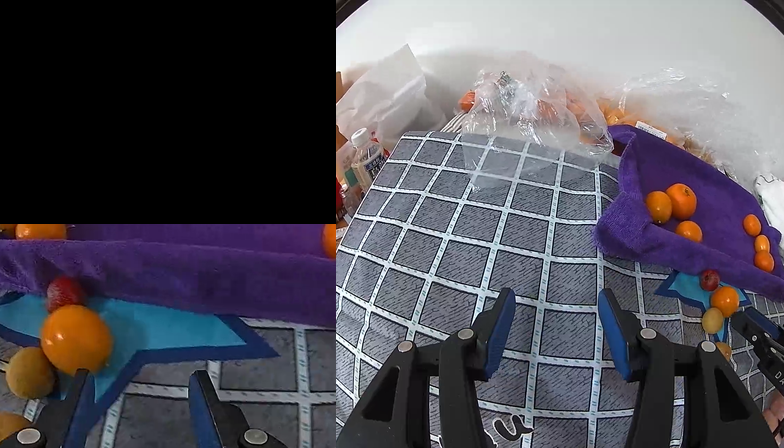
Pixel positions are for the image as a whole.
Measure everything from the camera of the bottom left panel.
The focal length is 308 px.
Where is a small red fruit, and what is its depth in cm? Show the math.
Pixel: (65, 292)
Opposite edges: (46, 297), (82, 287)
Size in pixels = sqrt((82 - 46)^2 + (297 - 287)^2) = 37 px
Actual size ≈ 2.0 cm
Depth = focal length * actual size / size in pixels = 308 * 2.0 / 37 = 16.6 cm
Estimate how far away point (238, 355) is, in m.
0.14
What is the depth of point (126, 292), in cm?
15.9
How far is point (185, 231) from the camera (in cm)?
18.6
